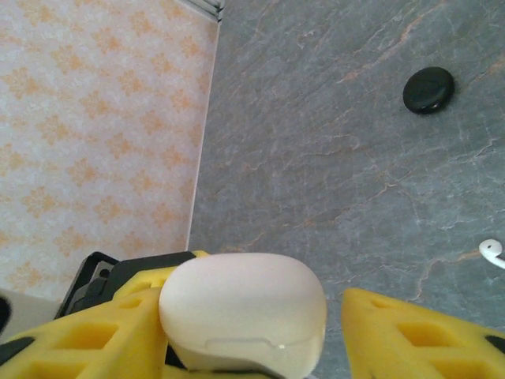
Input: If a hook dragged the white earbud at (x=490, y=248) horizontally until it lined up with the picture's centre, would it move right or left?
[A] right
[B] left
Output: B
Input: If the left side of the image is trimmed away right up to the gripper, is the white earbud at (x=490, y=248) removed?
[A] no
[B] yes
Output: A
